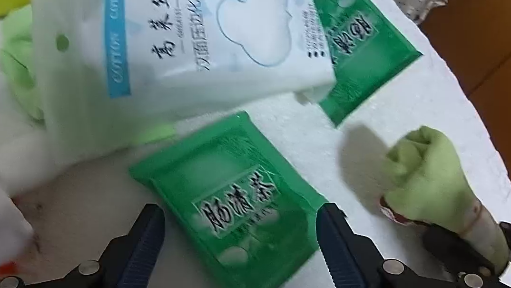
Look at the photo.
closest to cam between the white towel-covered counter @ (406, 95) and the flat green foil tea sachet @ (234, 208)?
Going with the flat green foil tea sachet.
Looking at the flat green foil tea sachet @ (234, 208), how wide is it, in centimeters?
Roughly 7.7 centimeters.
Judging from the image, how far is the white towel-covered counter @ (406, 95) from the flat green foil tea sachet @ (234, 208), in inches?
Around 7.9 inches.
